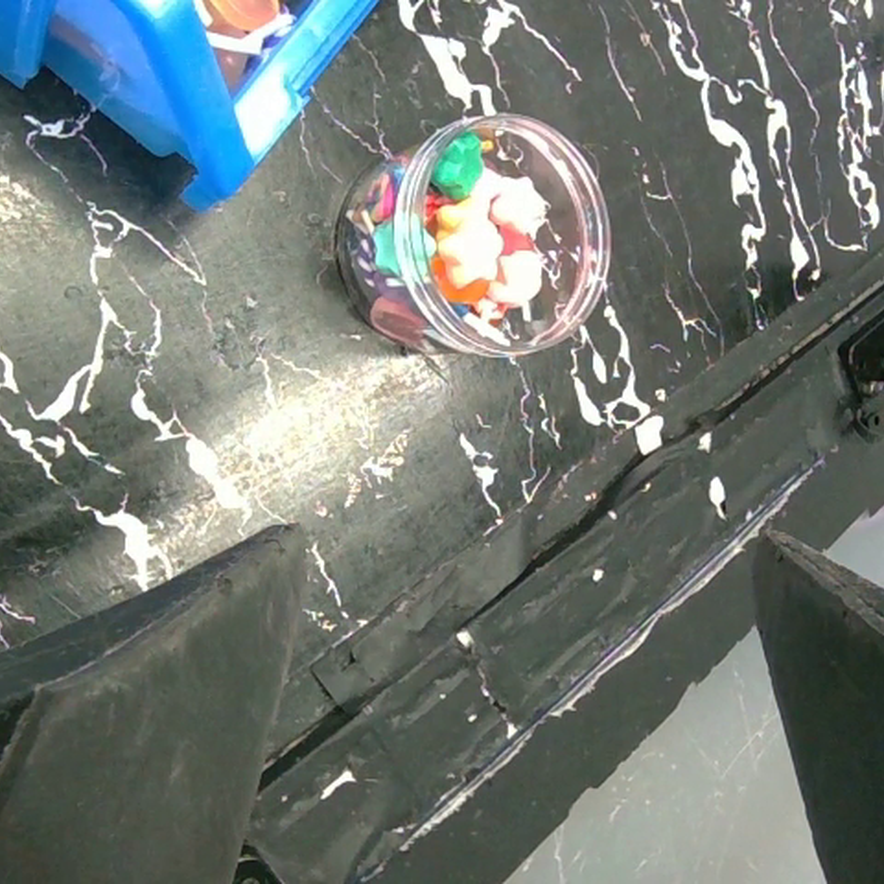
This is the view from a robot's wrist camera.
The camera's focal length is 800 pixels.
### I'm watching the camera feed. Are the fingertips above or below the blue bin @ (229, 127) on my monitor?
below

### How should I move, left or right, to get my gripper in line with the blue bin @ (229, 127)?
left

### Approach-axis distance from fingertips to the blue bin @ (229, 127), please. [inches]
4.4

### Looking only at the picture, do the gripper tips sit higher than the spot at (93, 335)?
no

